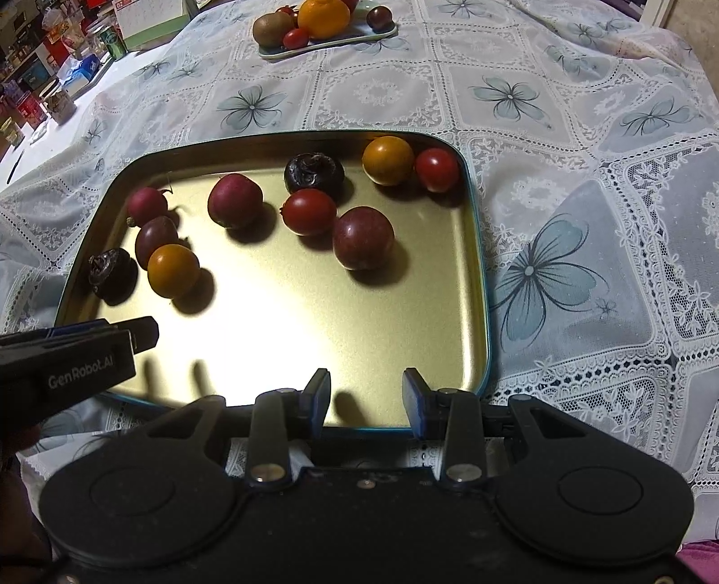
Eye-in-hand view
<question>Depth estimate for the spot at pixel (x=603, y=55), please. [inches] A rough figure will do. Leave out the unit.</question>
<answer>13</answer>
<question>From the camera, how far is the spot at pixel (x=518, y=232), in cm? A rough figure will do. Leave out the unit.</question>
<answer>23</answer>
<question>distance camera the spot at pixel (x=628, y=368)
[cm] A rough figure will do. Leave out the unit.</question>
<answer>11</answer>
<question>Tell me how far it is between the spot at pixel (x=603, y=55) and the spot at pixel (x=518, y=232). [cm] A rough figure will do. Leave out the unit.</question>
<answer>43</answer>
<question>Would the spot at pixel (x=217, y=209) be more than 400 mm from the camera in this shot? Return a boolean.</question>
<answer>False</answer>
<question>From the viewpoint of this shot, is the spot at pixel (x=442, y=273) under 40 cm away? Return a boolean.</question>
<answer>True</answer>
